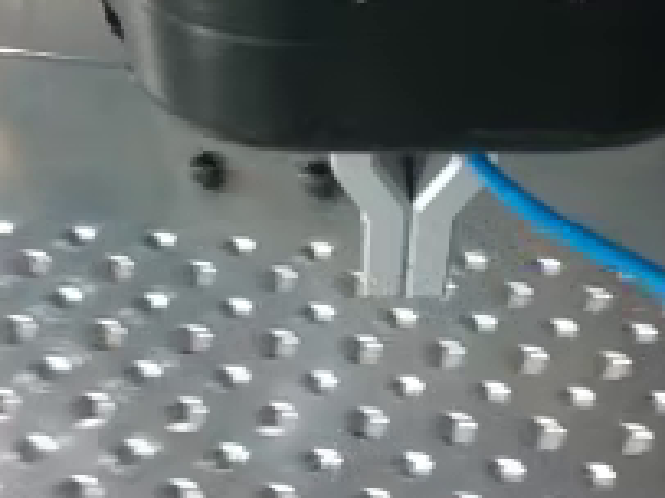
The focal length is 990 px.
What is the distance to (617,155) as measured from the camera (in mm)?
292

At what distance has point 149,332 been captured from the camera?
232mm

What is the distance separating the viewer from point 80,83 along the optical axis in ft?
0.945

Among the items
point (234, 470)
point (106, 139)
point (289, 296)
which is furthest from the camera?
point (106, 139)

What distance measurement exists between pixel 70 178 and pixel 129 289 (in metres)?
0.042

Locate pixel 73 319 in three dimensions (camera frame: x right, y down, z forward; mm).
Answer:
(-60, 16, 233)

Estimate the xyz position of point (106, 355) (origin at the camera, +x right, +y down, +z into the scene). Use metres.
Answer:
(-0.051, 0.024, 0.227)

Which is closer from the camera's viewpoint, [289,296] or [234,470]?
[234,470]

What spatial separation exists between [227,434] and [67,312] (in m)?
0.050

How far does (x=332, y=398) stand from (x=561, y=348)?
0.059m

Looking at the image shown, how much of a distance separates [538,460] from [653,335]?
5.0 cm

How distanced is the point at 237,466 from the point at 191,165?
0.089 metres

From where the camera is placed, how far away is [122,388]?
0.727 ft

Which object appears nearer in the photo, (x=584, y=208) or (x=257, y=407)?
(x=257, y=407)

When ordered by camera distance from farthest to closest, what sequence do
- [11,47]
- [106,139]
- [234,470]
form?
[11,47] > [106,139] > [234,470]

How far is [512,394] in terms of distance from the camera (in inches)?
9.12

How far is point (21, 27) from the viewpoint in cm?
30.2

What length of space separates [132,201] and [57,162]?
25 mm

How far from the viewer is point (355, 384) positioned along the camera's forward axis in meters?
0.229

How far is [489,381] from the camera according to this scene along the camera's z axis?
0.765ft

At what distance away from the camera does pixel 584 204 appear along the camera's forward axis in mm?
276

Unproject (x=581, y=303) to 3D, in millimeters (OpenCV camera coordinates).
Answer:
(63, 14, 252)

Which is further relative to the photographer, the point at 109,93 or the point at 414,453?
the point at 109,93
